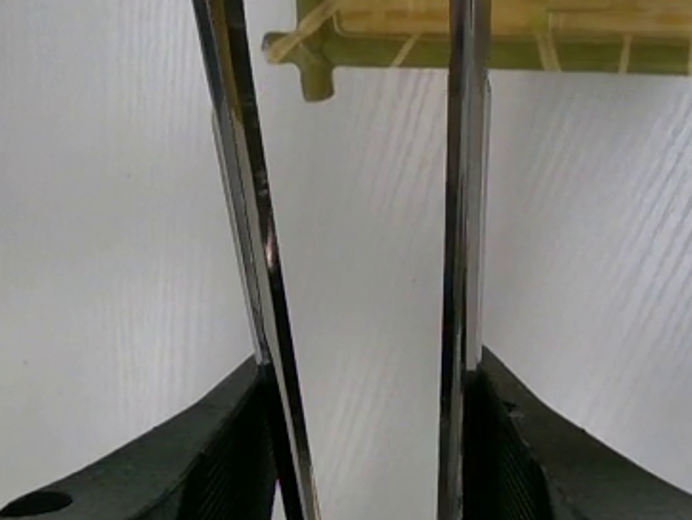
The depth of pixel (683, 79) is 7 inches.
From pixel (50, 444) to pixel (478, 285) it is 10 inches.
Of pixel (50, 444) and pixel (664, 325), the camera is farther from pixel (50, 444).
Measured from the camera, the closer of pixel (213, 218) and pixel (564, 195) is pixel (564, 195).
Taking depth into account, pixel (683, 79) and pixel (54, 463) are 14 inches apart.
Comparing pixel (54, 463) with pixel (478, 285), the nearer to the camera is pixel (478, 285).
